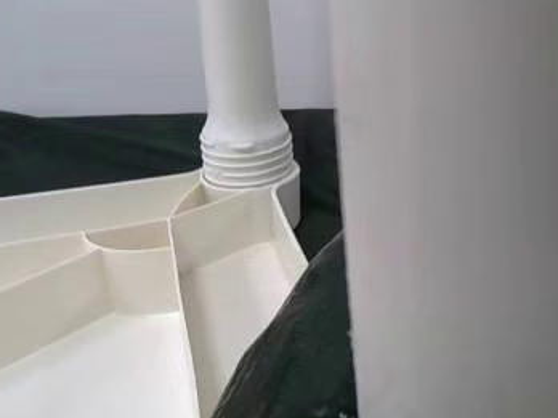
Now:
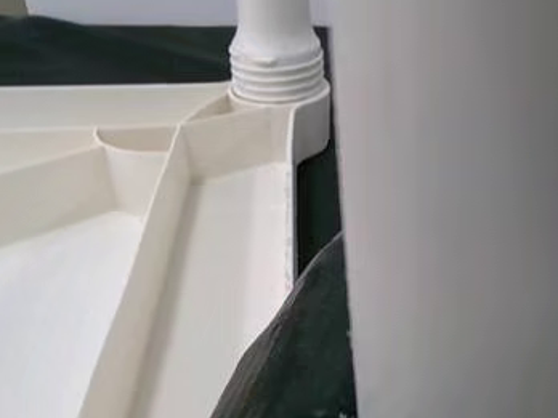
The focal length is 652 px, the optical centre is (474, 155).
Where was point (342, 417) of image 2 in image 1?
on the gripper
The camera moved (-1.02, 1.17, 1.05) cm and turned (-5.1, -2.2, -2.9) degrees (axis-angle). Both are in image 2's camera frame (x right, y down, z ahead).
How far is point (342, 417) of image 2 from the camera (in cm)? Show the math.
Same point in image 1: it moves with the camera, so can't triangulate
Depth by eye ≈ 6.2 cm
